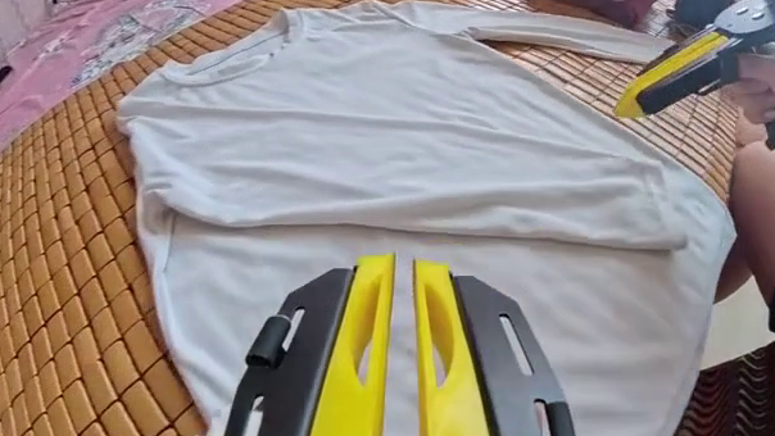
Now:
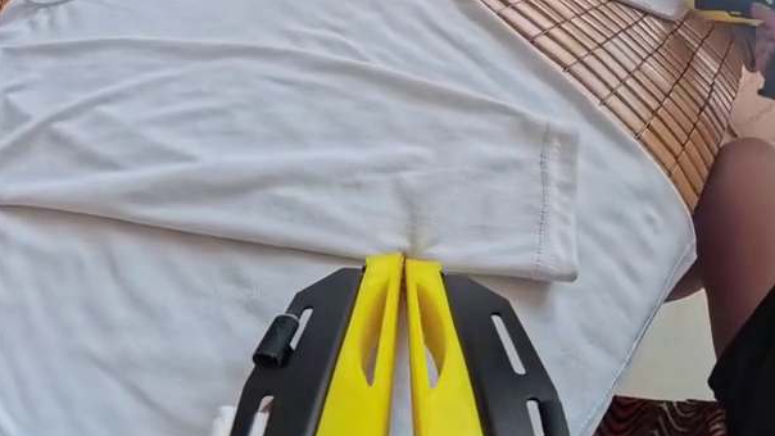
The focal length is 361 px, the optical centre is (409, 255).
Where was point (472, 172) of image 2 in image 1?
[585, 193]
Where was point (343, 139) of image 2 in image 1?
[501, 179]
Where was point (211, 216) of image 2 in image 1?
[430, 230]
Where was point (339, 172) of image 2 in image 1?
[507, 199]
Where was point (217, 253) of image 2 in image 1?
[443, 253]
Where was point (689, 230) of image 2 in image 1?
[726, 215]
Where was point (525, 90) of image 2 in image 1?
[598, 139]
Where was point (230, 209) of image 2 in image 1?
[443, 226]
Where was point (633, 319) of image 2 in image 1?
[705, 273]
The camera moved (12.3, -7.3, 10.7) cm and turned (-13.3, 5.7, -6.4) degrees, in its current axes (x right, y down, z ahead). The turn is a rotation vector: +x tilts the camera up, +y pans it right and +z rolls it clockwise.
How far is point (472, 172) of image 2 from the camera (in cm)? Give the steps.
Same point in image 1: (585, 193)
Lens distortion: too large to triangulate
Depth ≈ 25.5 cm
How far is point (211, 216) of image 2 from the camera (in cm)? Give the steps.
Same point in image 1: (430, 230)
Lens distortion: too large to triangulate
Depth ≈ 21.3 cm
